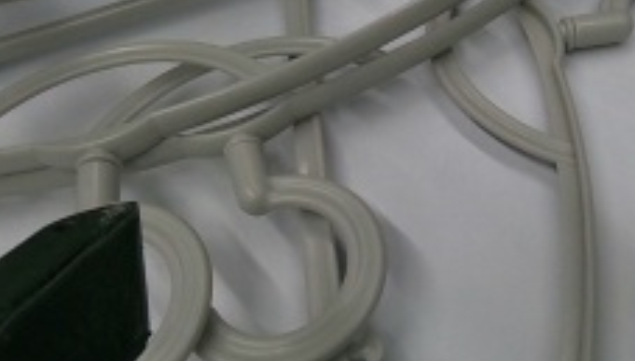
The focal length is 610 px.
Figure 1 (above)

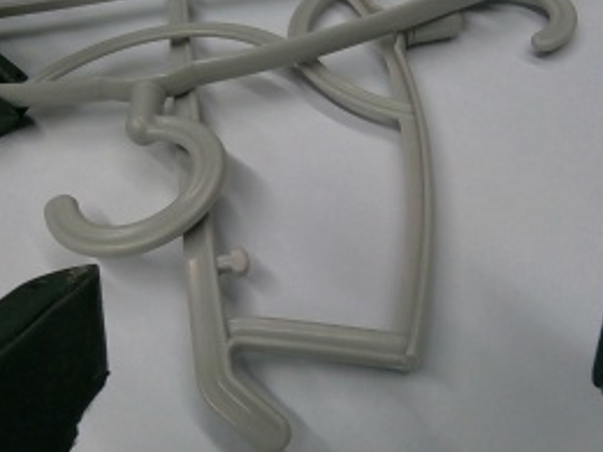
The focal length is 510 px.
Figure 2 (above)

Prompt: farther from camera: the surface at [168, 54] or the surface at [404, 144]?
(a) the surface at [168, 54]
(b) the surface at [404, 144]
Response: a

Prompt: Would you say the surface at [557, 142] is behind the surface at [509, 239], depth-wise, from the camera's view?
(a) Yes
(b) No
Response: a

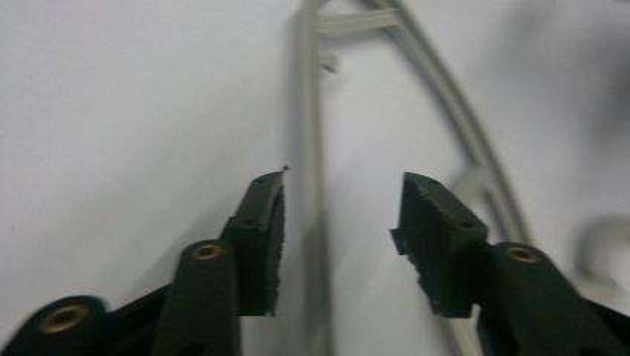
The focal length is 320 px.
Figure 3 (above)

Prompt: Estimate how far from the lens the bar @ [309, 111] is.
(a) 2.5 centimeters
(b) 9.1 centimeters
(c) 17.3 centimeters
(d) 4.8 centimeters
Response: c

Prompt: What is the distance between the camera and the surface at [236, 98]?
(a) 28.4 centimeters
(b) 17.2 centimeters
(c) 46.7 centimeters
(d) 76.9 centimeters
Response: b

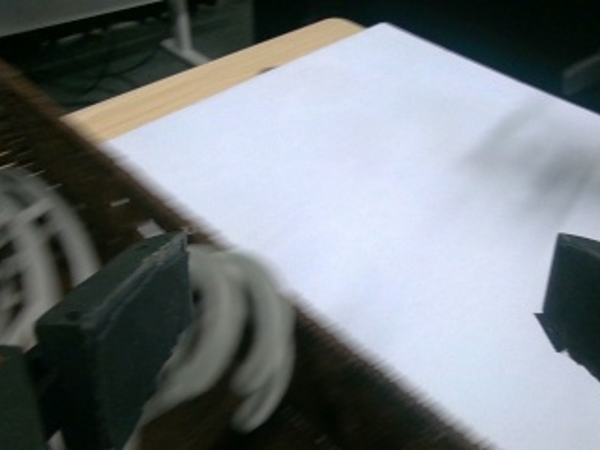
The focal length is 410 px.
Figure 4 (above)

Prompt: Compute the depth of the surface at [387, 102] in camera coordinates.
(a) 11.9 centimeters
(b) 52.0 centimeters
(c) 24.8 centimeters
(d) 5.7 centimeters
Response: b

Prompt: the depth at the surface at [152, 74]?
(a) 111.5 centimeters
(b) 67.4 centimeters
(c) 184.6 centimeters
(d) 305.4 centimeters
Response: c

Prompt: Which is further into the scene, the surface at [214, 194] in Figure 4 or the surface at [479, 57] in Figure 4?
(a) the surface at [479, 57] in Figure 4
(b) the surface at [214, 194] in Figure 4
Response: a

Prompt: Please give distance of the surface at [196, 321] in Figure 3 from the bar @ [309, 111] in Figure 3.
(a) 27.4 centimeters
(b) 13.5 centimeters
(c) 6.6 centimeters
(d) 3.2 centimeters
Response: b

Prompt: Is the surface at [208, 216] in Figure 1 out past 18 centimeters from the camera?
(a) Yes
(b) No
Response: a

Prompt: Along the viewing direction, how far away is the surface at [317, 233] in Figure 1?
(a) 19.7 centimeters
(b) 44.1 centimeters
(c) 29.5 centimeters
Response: a

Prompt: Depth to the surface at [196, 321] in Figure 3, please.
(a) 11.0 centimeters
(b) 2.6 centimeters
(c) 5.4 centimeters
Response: c

